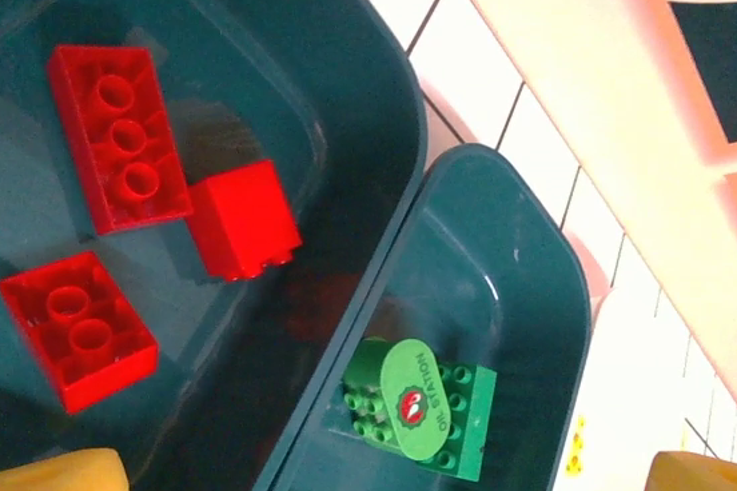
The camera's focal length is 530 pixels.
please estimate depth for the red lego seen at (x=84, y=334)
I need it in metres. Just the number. 0.180
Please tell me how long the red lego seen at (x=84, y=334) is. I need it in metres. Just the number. 0.048
